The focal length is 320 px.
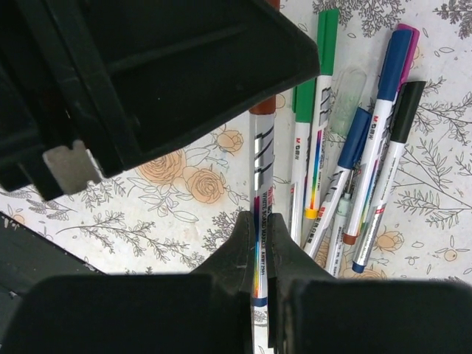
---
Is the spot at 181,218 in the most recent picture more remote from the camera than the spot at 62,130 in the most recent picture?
Yes.

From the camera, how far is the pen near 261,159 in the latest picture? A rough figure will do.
About 13 centimetres.

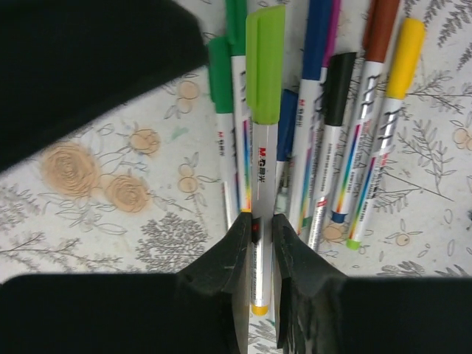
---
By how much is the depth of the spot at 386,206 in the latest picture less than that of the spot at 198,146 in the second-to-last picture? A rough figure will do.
4 centimetres.

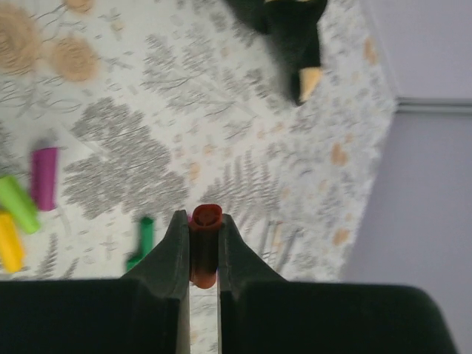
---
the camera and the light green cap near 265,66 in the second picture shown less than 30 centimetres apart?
Yes.

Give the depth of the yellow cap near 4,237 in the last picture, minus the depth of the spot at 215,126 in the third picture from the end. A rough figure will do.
8 centimetres.

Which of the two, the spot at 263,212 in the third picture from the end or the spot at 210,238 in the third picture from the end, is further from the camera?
The spot at 210,238 in the third picture from the end.

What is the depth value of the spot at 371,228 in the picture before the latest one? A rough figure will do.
About 21 centimetres.

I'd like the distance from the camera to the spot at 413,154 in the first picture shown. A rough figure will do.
About 21 centimetres.

